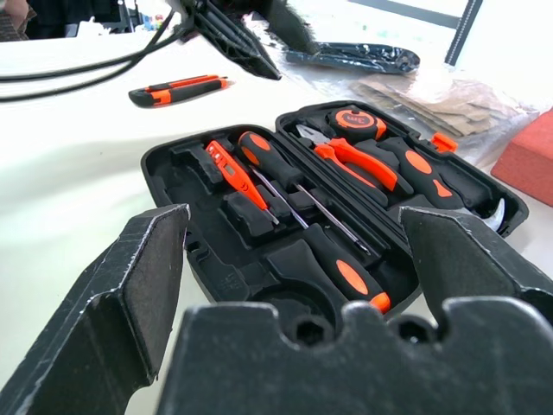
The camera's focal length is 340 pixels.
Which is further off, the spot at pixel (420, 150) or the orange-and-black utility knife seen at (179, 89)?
The orange-and-black utility knife seen at (179, 89).
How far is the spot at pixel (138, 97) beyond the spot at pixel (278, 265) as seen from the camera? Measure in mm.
Approx. 196 millimetres.
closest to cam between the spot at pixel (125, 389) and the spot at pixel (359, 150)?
The spot at pixel (125, 389).
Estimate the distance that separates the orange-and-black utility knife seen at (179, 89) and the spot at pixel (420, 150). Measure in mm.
Approx. 316 millimetres.
